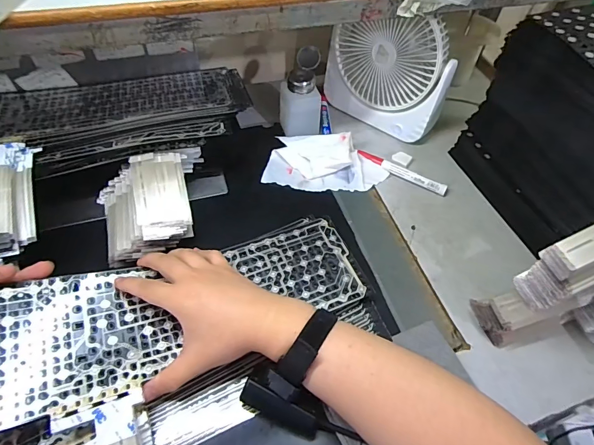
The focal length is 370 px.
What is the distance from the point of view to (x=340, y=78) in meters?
0.606

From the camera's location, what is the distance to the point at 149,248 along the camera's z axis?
440mm

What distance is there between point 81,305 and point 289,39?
57.8 centimetres

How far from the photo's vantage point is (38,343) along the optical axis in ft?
1.115

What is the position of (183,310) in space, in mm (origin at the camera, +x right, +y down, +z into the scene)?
(-103, 79, 345)

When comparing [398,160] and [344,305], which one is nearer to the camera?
[344,305]

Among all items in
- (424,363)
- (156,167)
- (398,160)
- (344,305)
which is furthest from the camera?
(398,160)

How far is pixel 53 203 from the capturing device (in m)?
0.436

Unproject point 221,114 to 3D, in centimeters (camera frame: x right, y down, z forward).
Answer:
(-9.6, -13.9, 47.6)

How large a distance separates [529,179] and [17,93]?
67.9 centimetres

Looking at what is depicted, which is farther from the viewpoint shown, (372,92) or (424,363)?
(372,92)

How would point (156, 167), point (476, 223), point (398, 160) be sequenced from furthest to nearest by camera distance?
point (398, 160) > point (476, 223) > point (156, 167)

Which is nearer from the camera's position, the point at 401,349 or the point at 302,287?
the point at 401,349

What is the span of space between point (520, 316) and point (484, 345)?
0.179ft

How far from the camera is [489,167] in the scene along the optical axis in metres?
0.526

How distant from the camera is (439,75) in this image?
0.502m

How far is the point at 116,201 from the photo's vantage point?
1.569 feet

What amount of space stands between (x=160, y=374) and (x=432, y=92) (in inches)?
19.00

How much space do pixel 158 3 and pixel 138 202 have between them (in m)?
0.210

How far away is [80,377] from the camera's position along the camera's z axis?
0.335m

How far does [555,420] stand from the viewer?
71.7 cm

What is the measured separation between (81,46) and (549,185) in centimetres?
53.0

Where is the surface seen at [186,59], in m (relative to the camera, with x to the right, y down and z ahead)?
(-0.164, -0.243, 0.553)
